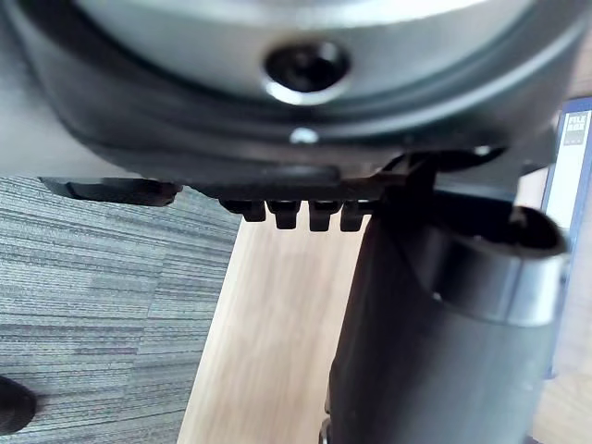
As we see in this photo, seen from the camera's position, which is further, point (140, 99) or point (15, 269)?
point (15, 269)

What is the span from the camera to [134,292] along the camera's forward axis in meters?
0.468

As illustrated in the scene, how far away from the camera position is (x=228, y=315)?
534mm

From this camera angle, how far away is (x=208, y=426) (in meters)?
0.521

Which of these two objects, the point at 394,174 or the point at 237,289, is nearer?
the point at 394,174

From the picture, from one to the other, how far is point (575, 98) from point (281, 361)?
617mm

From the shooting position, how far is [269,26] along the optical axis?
40 mm

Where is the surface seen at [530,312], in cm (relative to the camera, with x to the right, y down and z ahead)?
(3.3, 1.1, 4.1)

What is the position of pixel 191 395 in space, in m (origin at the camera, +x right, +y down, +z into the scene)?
(-0.231, 0.314, 0.554)

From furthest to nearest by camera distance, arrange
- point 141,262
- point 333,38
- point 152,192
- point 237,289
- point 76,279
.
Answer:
point 237,289, point 141,262, point 76,279, point 152,192, point 333,38

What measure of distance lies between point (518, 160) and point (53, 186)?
0.165 m

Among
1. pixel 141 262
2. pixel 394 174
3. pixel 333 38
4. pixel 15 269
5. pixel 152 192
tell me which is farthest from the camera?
pixel 141 262

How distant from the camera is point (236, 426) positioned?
1.804 ft

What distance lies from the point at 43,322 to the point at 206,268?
9.52 inches

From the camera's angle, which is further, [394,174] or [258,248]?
[258,248]

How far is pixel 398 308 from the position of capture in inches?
1.94

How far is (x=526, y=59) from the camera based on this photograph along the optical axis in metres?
0.044

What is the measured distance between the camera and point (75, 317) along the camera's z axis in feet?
1.382

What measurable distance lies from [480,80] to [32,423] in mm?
642

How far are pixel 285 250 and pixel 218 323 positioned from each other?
0.194m

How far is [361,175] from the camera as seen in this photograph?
63 mm

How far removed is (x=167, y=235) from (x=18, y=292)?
0.205 metres

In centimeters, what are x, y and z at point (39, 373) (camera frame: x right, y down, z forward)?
(-39.6, 19.9, 40.1)
